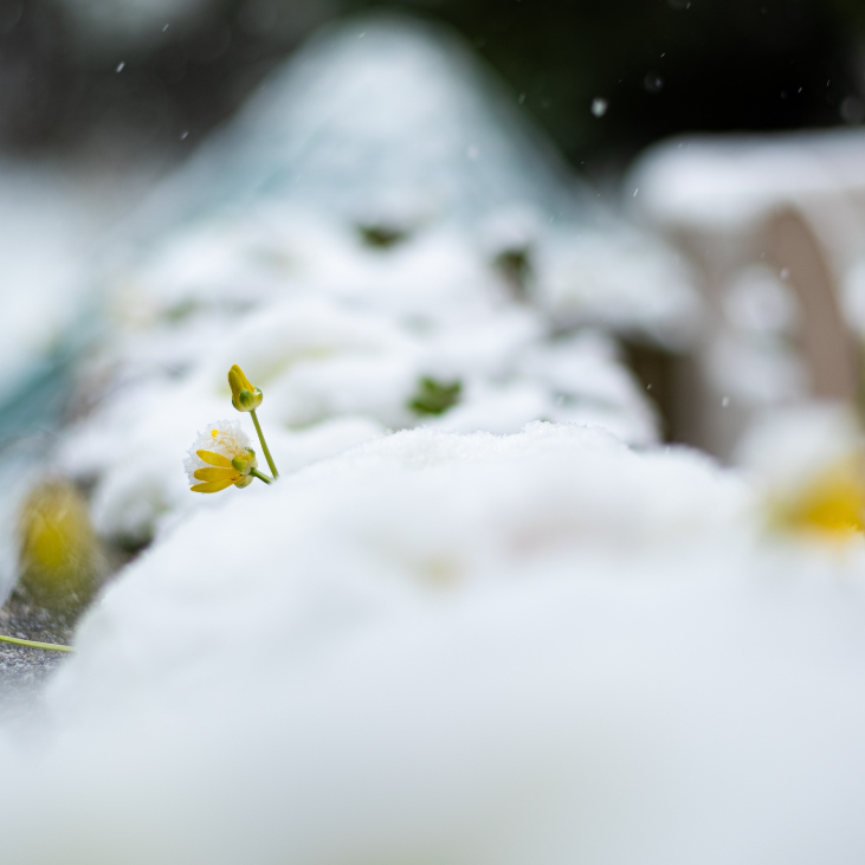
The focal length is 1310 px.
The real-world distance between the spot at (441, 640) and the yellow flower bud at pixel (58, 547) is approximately 19.0 centimeters.
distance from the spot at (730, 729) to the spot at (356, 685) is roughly 6.6 centimeters
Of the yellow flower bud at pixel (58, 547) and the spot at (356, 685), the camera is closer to the spot at (356, 685).
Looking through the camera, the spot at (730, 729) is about 22.9 centimeters away.
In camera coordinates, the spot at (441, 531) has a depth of 25.6 centimeters.
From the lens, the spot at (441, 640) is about 23.8 centimeters away.
